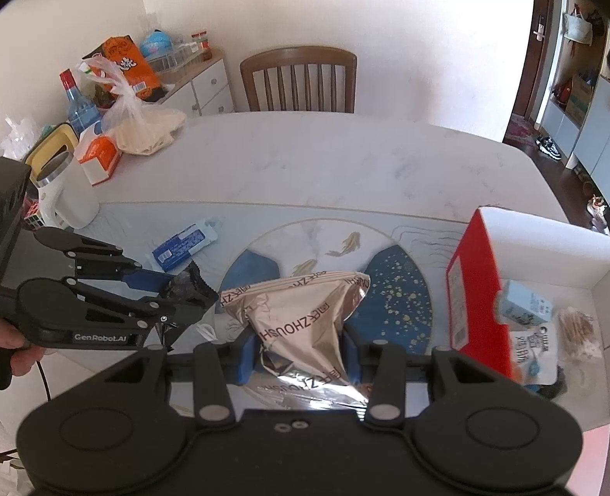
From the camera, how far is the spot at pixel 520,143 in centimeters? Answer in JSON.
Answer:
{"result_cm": 176.4}
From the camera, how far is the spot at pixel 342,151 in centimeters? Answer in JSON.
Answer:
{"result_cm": 44.9}
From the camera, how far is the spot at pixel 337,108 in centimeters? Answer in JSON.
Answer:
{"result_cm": 105.9}
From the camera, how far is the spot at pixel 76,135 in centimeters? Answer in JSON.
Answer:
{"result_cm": 48.7}
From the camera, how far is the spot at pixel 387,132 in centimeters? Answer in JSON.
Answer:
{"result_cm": 48.4}
